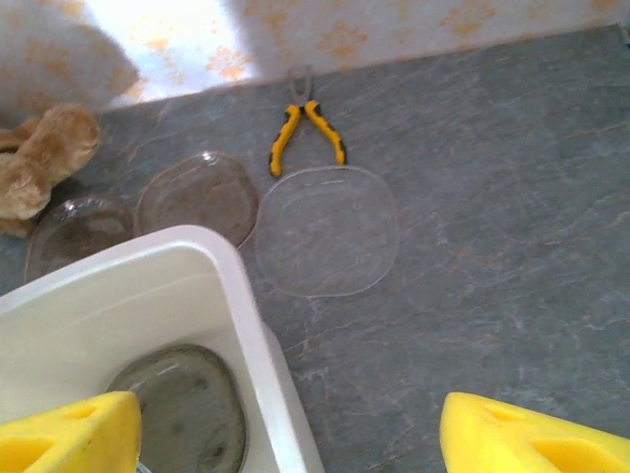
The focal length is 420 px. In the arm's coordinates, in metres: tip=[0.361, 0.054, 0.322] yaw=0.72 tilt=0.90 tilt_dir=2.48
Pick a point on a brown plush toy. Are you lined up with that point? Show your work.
Brown plush toy: at (0, 172)
Where the gripper would land if lowered vertically: (374, 434)
Offset right in the image ≈ -0.334 m
Offset up in the image ≈ 0.237 m
Image right, in the arm's axes = (cos(yaw), sin(yaw)) = (cos(0.72), sin(0.72)) = (0.752, 0.659)
Image up, in the arm's axes = (-sin(yaw), cos(yaw)) = (-0.659, 0.752)
Move = offset right × image right + offset up × image up = -0.334 × (0.752, 0.659) + 0.237 × (-0.659, 0.752) = (-0.407, -0.042) m
New position = tip + move = (0.361, 0.054) + (-0.407, -0.042) = (-0.046, 0.012) m
Length of the move = √((-0.407)² + (-0.042)²) = 0.409 m
Lined up (within 0.02 m)? 0.409 ≥ 0.02, so no
